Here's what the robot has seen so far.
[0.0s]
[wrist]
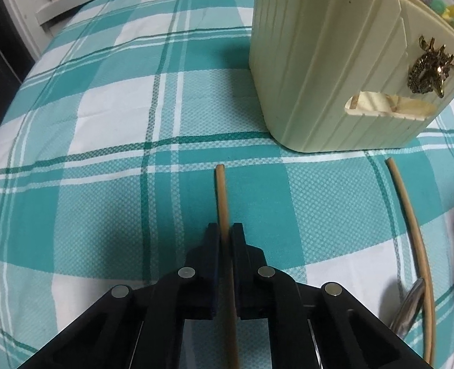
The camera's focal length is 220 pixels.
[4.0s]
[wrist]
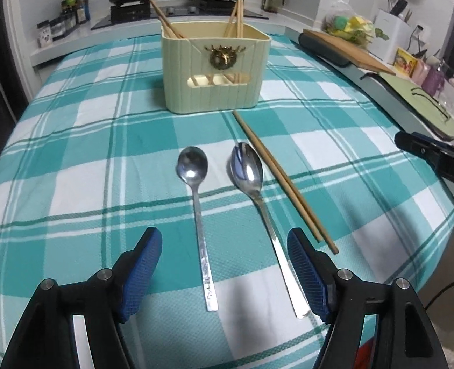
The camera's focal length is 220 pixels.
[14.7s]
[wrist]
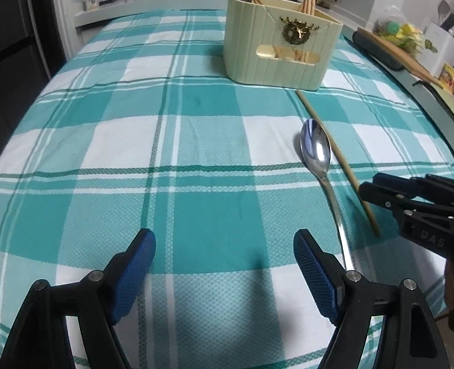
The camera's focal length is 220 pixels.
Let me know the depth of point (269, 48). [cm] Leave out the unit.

25.3

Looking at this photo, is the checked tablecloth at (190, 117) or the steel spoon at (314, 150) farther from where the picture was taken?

checked tablecloth

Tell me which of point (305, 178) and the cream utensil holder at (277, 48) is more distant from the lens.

cream utensil holder at (277, 48)

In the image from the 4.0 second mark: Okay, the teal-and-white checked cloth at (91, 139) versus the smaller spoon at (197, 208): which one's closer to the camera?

smaller spoon

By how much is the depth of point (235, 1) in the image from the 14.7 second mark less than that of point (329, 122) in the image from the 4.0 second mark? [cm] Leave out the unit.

15.6

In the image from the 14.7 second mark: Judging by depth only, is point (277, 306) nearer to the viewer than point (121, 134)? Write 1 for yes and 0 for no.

1

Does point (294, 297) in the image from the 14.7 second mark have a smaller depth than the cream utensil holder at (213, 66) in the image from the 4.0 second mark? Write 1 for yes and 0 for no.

1

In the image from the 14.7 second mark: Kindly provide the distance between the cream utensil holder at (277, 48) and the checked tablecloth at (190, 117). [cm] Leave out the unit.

15.8

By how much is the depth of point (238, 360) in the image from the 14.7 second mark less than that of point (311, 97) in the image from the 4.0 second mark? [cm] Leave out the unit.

29.8

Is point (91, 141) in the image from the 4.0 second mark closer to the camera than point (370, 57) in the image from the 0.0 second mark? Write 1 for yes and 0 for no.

0

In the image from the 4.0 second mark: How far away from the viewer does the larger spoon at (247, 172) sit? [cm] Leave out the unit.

23.9

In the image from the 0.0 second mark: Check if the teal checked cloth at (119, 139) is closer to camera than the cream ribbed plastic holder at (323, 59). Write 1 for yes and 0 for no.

0

